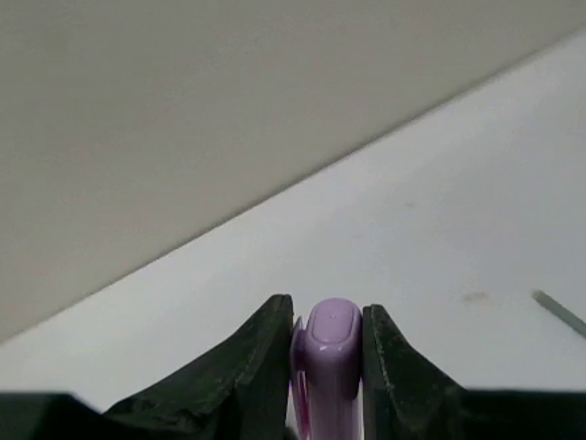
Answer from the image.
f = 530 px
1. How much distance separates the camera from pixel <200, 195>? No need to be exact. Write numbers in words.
Seventy-one centimetres.
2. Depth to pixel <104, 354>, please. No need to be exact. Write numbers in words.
Sixty-three centimetres.
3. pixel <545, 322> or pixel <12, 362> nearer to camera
Pixel <545, 322>.
